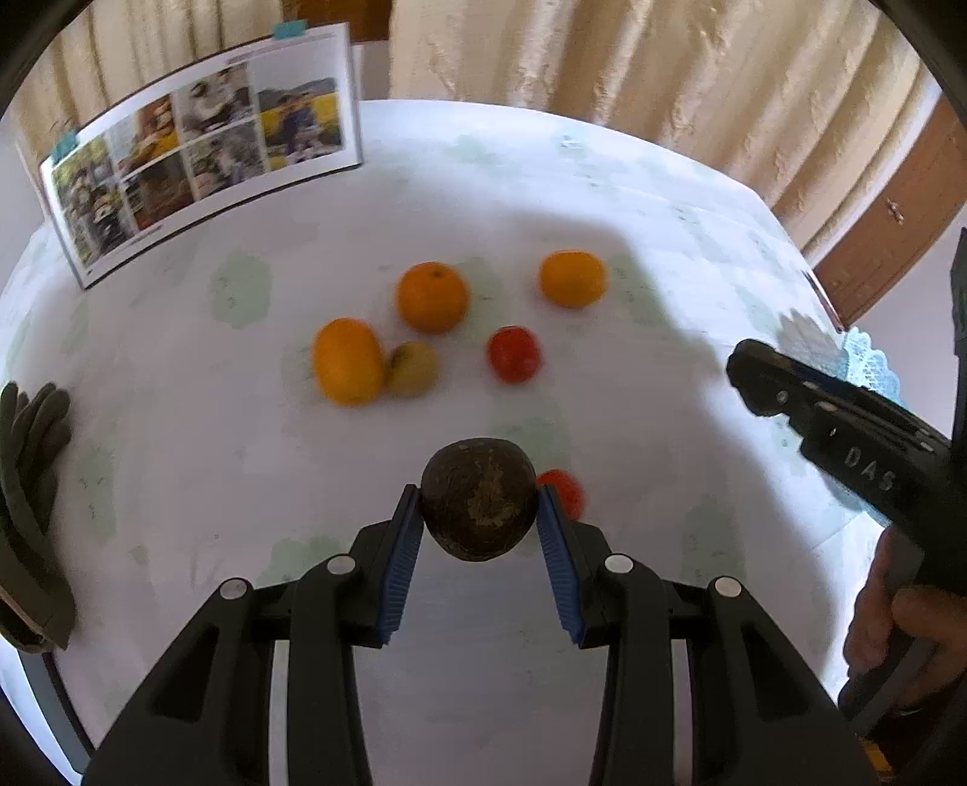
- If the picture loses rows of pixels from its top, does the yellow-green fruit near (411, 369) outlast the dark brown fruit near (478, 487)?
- No
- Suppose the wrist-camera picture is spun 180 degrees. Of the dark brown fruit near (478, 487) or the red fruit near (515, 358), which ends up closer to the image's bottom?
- The red fruit
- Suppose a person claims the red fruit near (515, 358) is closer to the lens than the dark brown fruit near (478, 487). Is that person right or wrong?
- Wrong
